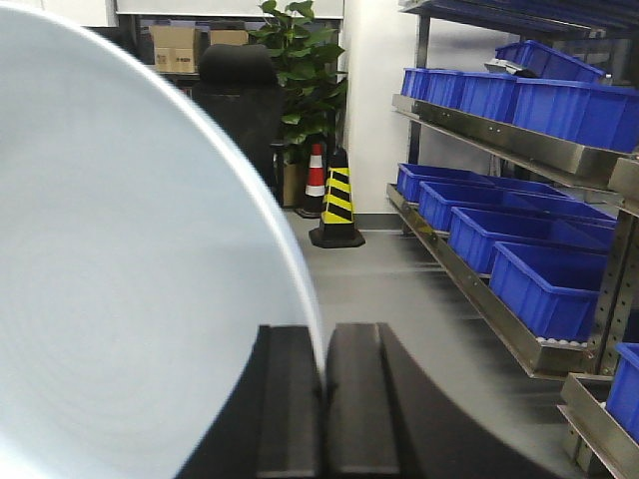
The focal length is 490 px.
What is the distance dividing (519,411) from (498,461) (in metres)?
1.879

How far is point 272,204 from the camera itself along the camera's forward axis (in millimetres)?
113

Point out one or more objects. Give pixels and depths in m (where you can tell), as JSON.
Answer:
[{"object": "cardboard box", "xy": [176, 45]}, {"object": "plate", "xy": [129, 279], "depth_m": 0.141}]

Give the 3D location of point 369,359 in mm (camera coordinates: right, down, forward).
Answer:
(10, 27, 98)

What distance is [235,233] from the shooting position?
123 millimetres

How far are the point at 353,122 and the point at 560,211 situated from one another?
4.438ft

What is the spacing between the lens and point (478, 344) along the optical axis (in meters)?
2.108

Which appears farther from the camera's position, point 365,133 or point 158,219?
point 365,133

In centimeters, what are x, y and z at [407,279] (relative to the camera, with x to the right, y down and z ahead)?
(48.0, 32.1, 270.4)

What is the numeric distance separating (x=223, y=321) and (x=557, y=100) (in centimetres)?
144.9

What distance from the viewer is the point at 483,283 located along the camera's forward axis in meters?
1.786

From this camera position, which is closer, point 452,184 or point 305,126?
point 452,184

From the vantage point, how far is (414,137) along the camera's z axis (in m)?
3.194

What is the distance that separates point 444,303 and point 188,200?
2441mm

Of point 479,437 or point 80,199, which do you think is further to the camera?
point 80,199

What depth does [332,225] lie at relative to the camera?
3168 mm

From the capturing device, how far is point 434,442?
71 millimetres

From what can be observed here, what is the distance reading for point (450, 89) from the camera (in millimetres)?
2153
